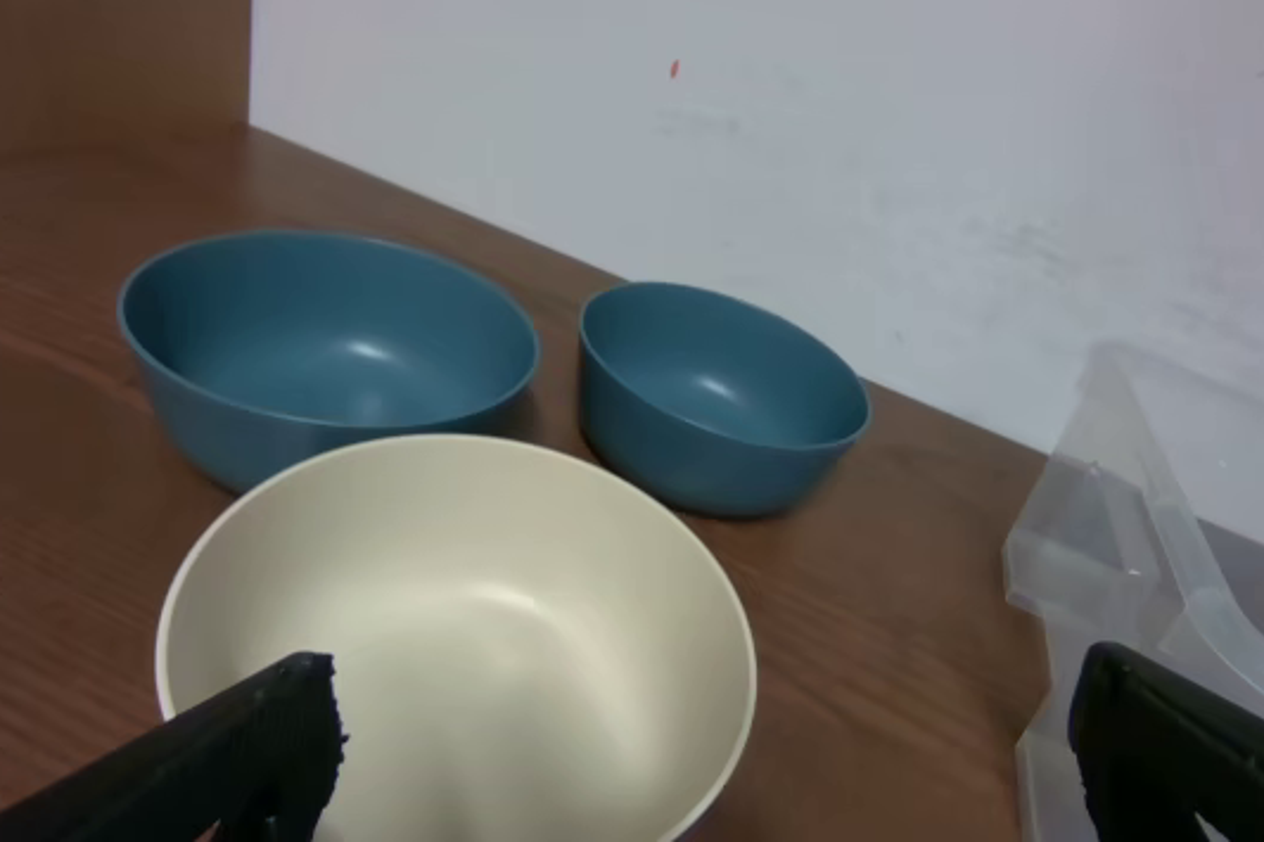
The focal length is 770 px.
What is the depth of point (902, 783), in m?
0.303
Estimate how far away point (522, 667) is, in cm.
28.3
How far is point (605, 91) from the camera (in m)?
0.566
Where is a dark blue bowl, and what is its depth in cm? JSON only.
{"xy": [323, 342], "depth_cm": 40.3}
